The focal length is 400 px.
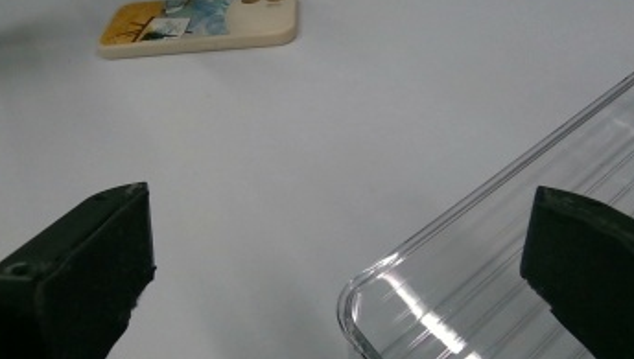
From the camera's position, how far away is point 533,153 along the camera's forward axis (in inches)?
8.76

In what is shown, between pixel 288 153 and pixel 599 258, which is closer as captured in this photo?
pixel 599 258

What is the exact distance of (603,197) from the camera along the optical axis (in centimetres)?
20.4

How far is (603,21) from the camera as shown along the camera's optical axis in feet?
0.980

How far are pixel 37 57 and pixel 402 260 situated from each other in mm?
354

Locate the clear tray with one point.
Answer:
(481, 286)

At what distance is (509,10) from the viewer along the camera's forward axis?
0.318 m

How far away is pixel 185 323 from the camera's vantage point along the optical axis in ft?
0.588

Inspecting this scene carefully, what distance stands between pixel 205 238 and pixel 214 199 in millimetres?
25

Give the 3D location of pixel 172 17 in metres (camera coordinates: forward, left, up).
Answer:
(0.338, 0.126, 0.142)

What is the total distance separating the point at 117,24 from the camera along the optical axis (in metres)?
0.340

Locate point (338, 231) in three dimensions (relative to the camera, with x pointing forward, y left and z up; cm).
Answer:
(20.3, -1.0, -2.6)

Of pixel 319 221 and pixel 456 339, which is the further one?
pixel 319 221

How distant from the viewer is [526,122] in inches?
9.48

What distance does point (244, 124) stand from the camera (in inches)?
10.20

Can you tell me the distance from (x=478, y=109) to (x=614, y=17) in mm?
149

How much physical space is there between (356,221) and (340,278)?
0.105 ft

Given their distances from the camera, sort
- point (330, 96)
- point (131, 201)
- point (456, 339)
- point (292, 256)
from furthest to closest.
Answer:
point (330, 96)
point (292, 256)
point (456, 339)
point (131, 201)
